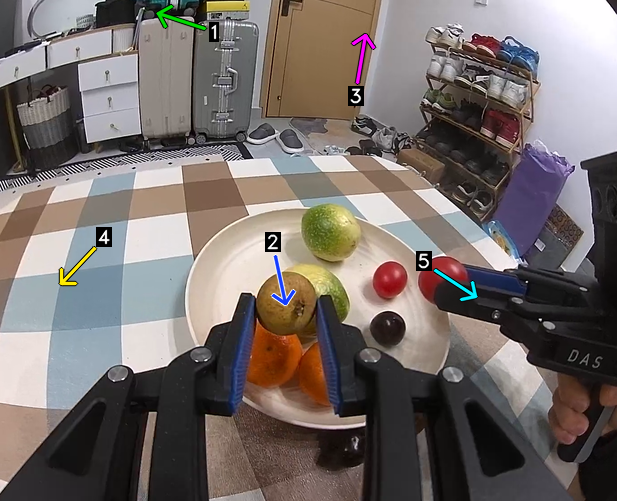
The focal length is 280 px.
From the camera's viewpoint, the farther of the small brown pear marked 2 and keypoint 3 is keypoint 3.
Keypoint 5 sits 0.128m from the camera.
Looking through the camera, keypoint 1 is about 0.858m away.
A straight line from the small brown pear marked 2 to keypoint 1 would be 1.617m long.
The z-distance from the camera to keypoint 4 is 0.168m.
